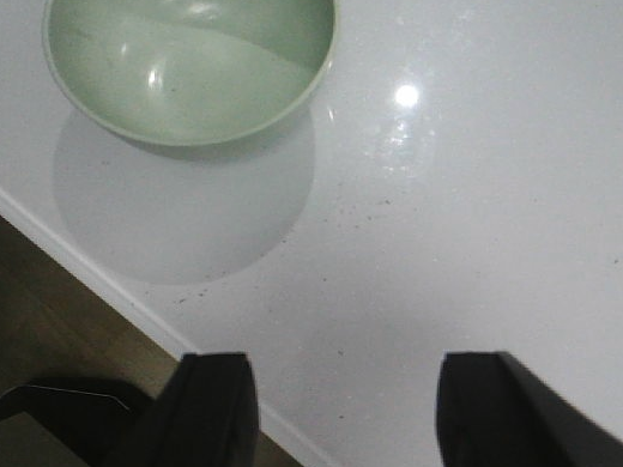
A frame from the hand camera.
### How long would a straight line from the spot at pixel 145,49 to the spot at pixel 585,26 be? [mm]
approximately 255 mm

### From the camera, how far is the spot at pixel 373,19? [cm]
approximately 34.9 cm

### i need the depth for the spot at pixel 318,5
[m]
approximately 0.289 m

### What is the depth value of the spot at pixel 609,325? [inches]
approximately 11.5 in

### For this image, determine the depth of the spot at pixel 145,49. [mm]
approximately 328 mm

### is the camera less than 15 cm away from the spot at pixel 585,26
no

